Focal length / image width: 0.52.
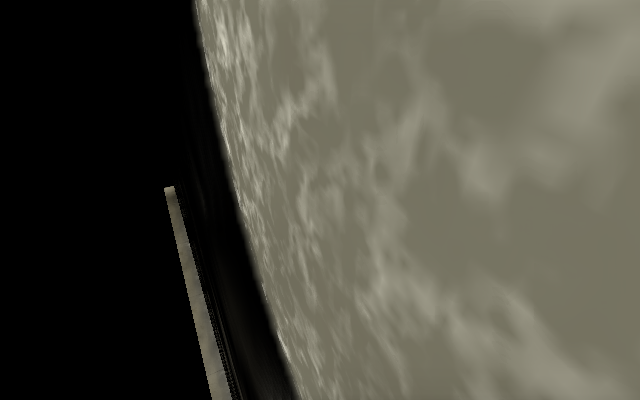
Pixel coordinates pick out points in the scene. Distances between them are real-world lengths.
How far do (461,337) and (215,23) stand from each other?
0.470 m

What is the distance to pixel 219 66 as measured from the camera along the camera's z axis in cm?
49.8

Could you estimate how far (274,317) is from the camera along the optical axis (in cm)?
59.9

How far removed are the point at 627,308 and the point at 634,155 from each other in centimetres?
4.2

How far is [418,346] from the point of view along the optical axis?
0.194m

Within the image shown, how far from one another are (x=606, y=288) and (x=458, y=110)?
73mm

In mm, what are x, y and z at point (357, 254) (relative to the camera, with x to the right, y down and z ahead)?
(26, 38, 236)

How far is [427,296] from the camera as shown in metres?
0.174

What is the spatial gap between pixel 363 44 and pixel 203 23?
0.455 meters

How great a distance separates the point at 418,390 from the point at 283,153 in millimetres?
224

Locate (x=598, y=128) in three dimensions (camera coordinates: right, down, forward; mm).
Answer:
(73, -19, 89)

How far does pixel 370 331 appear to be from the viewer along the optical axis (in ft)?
0.813

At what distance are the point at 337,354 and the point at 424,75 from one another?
27.9 centimetres

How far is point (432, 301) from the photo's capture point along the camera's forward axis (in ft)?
0.563

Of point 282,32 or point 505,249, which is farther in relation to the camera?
point 282,32

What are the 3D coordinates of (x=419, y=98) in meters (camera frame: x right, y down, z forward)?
(0.043, -0.043, 0.145)

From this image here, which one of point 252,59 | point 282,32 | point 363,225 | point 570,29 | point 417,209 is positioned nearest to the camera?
point 570,29

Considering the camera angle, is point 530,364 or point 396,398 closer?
point 530,364

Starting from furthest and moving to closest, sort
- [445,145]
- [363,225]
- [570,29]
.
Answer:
[363,225], [445,145], [570,29]

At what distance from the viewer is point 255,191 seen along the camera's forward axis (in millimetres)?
485

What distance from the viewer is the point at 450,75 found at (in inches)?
5.01

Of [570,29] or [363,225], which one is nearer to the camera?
[570,29]

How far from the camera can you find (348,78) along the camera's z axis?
7.53 inches
